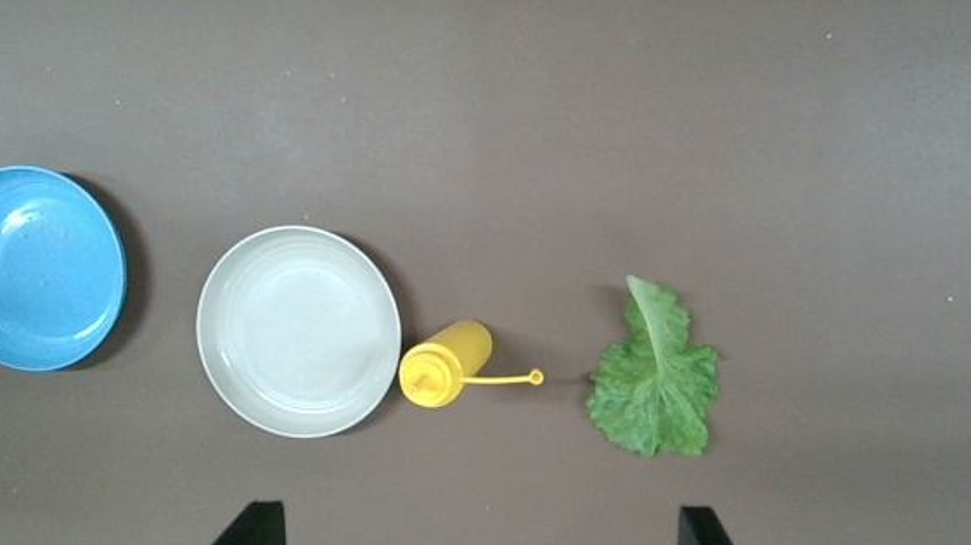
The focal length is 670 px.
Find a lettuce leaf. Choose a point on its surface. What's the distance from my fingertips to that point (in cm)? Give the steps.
Where the fingertips would meet: at (488, 522), depth ~ 16.4 cm
Lettuce leaf: at (655, 378), depth ~ 59.0 cm
Ahead = object depth - fingertip depth = 59.0 - 16.4 = 42.6 cm
Right of the fingertips ~ 11.9 cm
Down from the fingertips ~ 2.8 cm
Total distance = sqrt(ahead**2 + right**2 + down**2) = sqrt(42.6**2 + 11.9**2 + 2.8**2) = 44.3 cm
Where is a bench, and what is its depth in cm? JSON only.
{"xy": [667, 68], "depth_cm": 58.7}
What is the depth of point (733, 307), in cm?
59.9
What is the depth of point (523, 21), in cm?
59.5
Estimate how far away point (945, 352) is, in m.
0.583
